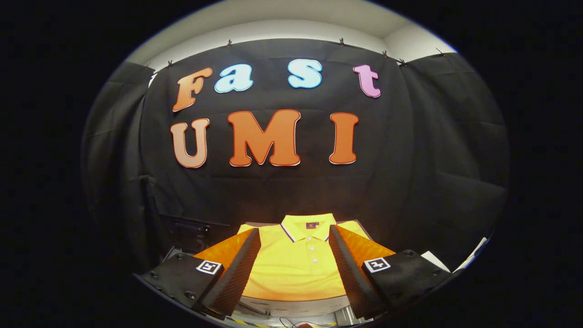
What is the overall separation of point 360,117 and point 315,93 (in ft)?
0.975

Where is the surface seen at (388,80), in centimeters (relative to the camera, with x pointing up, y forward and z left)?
(73.2, 72.8, -68.9)

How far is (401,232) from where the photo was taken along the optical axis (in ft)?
2.746

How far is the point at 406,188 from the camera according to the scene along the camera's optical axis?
0.835 m

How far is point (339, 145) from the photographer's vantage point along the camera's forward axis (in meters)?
0.737

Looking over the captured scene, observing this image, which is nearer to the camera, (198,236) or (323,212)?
(198,236)

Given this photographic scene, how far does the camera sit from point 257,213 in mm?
795

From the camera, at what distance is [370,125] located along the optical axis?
0.742 metres

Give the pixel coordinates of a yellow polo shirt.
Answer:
[296,269]

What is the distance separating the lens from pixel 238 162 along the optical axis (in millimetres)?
716

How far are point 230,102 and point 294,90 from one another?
34.8 centimetres

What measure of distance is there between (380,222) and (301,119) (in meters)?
0.951

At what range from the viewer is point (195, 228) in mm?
406

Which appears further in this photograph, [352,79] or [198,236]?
[352,79]

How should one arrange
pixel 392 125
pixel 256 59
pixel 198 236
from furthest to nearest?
pixel 392 125, pixel 256 59, pixel 198 236

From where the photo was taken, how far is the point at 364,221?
84.2 cm

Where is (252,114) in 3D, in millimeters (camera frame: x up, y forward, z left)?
(300, 672, 219)

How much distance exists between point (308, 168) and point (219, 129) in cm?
52.8
